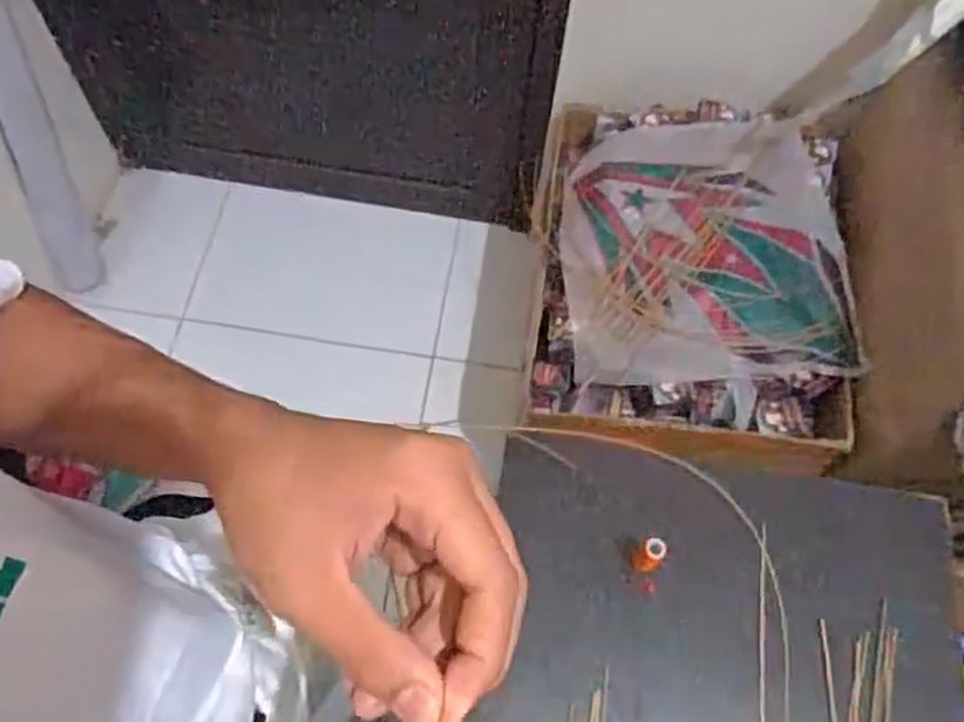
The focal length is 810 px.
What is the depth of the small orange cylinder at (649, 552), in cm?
66.4
